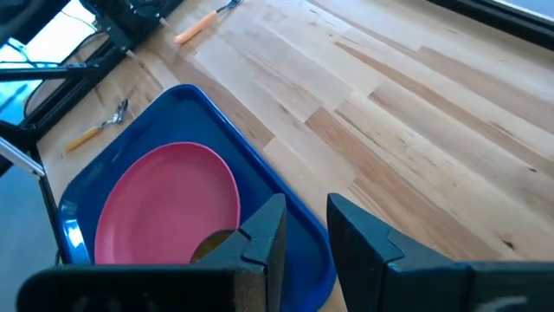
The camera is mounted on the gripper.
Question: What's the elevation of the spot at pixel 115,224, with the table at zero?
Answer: Its height is 2.1cm.

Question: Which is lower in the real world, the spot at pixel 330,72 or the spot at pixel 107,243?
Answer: It's the spot at pixel 330,72.

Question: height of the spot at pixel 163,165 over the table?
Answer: It's 1.7cm up.

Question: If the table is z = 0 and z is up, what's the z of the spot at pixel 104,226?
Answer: It's 3.1cm up.

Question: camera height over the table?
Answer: It's 37.2cm up.

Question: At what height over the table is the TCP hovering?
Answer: The tips are 26.7cm up.

